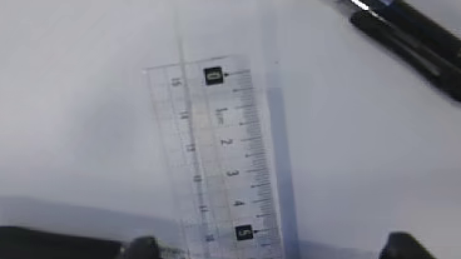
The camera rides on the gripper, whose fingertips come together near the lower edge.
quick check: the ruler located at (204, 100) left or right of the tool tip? left
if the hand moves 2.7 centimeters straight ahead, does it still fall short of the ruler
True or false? True.
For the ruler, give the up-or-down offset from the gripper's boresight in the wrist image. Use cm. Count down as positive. -0.7
